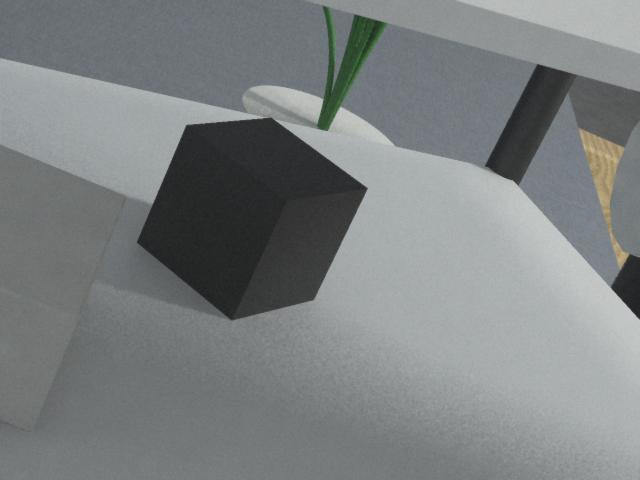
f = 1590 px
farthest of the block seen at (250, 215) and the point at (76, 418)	The block seen at (250, 215)
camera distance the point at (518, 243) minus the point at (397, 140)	-585 millimeters
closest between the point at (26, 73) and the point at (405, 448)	The point at (405, 448)
